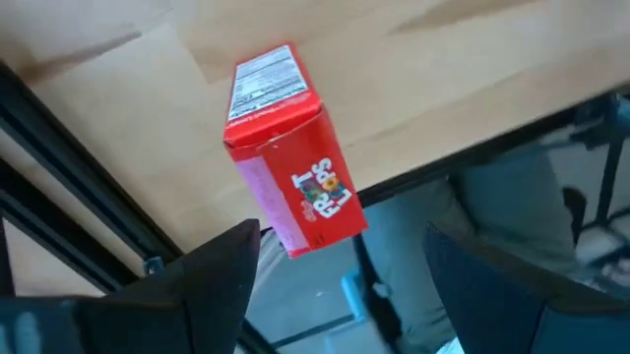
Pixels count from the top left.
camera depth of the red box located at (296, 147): 12.8cm
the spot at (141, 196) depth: 26.2cm
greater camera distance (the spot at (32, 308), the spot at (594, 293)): the spot at (594, 293)
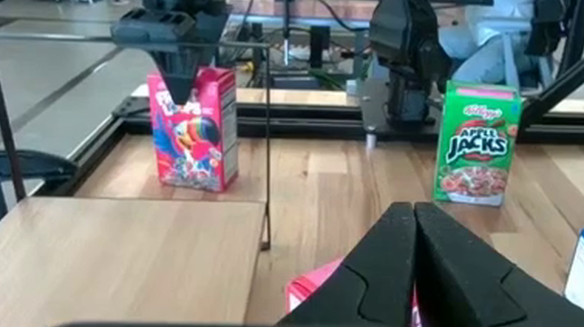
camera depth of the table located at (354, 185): 55.0cm
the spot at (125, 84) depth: 347.8cm
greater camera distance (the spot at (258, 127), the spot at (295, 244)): the spot at (258, 127)
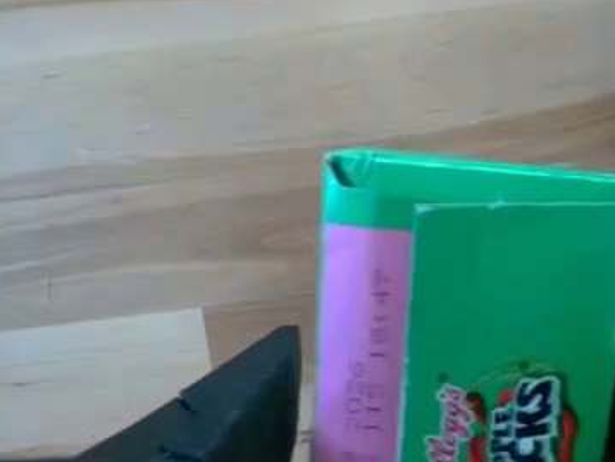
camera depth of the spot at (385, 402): 6.8cm
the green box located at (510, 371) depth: 6.6cm
